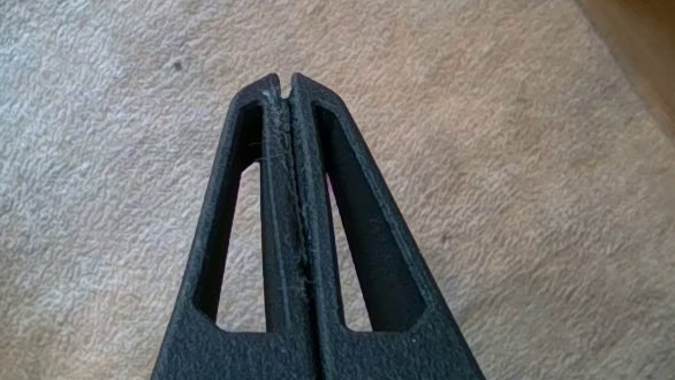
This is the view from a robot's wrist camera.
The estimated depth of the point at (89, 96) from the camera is 628 mm.
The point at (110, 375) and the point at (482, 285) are 332 mm apart.
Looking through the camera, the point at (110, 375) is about 632 mm away.
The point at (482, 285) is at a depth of 693 mm.
